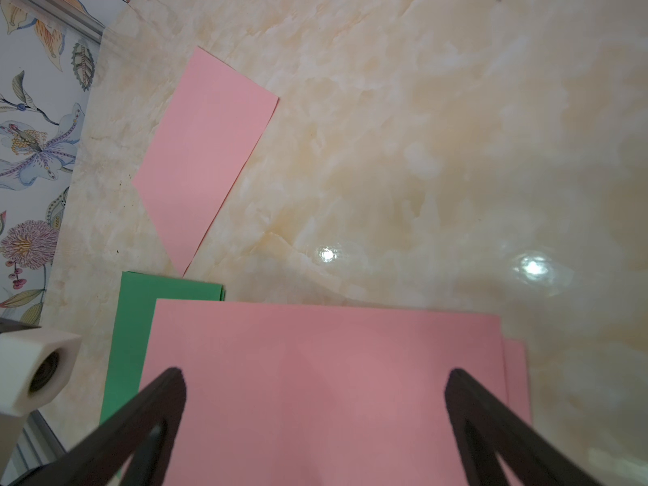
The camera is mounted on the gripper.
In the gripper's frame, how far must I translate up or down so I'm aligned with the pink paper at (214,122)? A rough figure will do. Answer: Up 6 centimetres
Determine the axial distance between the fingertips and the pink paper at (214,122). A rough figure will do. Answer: Roughly 24 centimetres
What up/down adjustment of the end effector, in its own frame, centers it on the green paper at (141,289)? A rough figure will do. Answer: Down 10 centimetres
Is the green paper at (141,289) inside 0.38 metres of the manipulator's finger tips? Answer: Yep
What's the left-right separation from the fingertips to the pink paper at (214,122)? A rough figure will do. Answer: Left 11 centimetres
